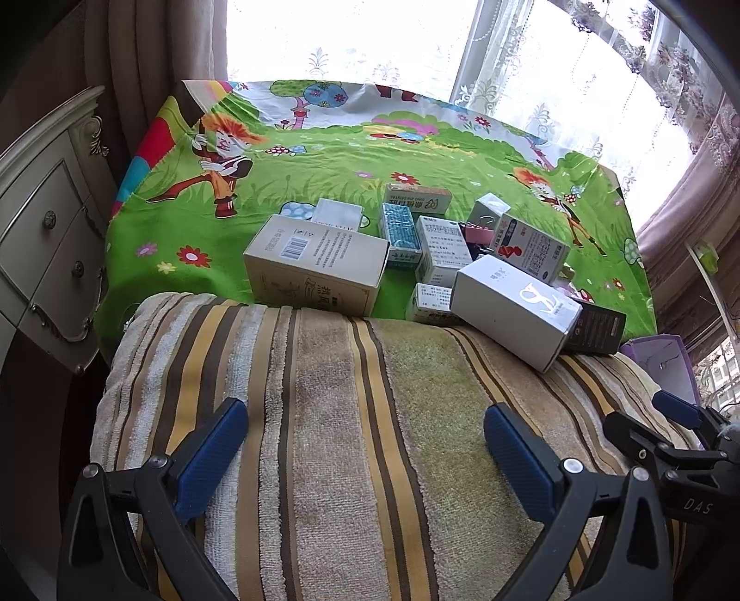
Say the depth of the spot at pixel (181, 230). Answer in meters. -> 0.233 m or so.
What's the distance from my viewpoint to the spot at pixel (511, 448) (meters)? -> 0.082 m.
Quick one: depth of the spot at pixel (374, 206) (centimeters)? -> The spot at pixel (374, 206) sits about 31.2 cm away.
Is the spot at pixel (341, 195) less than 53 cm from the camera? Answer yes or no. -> Yes
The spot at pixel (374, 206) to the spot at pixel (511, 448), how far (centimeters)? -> About 29.2 cm.
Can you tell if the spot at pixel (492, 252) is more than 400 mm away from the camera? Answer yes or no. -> No
